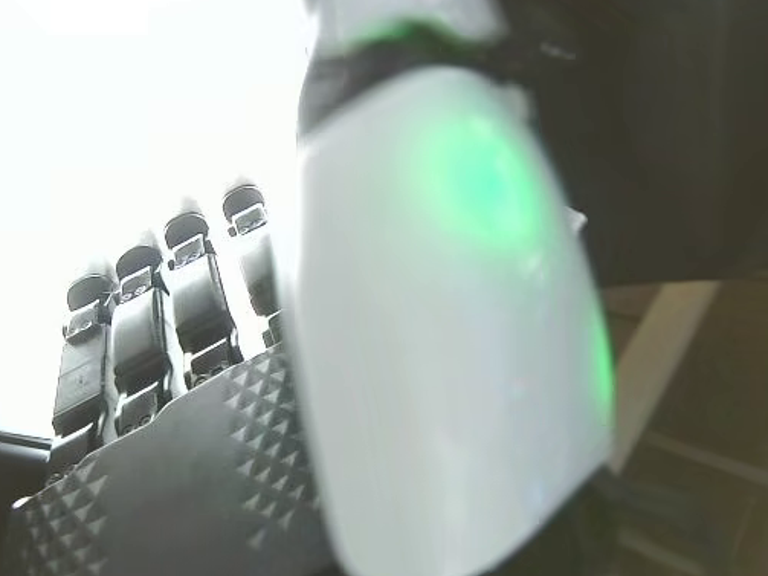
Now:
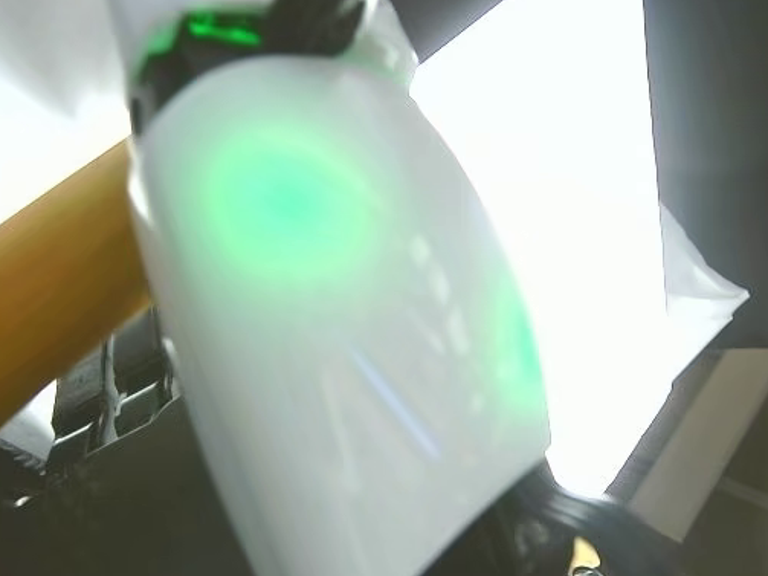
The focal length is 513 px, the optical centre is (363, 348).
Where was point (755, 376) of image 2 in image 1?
[674, 334]
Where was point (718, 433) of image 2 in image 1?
[641, 390]
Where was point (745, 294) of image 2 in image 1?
[586, 217]
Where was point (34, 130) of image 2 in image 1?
out of view
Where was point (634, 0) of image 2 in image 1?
out of view
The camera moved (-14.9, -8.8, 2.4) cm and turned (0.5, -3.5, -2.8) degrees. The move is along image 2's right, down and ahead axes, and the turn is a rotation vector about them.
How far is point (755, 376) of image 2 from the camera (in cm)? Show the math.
Match in image 1: (674, 334)
Lens distortion: too large to triangulate
Depth by eye ≈ 202.2 cm
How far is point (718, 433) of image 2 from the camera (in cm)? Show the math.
Match in image 1: (641, 390)
Lens distortion: too large to triangulate
Depth by eye ≈ 195.7 cm
